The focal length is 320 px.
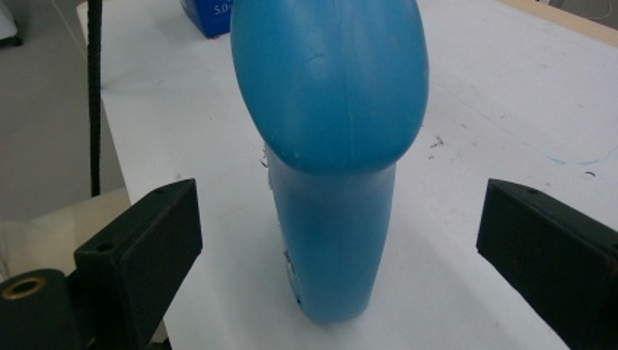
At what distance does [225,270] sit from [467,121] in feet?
0.748

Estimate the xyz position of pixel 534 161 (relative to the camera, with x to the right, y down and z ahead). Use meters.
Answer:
(0.171, -0.010, 0.237)

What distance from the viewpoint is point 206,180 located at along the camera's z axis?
0.868 feet

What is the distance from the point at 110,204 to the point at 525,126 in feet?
1.571

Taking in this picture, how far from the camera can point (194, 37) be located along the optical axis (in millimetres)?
423

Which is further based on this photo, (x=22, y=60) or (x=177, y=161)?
(x=22, y=60)

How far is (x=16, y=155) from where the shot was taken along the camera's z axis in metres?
1.271

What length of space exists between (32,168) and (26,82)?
715mm

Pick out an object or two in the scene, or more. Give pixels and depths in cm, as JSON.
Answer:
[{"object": "bottle", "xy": [331, 137], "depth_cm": 7.5}]

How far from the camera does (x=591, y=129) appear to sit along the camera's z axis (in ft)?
0.820

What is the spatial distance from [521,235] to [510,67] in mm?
293

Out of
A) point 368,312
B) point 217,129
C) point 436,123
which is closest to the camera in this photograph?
point 368,312

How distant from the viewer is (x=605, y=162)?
0.754ft

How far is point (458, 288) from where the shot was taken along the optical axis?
0.618ft

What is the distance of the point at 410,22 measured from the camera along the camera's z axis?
7.7cm

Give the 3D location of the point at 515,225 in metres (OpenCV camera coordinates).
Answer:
(0.055, 0.014, 0.084)

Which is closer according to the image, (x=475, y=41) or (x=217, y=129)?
(x=217, y=129)

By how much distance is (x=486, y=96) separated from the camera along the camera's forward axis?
28.6 centimetres
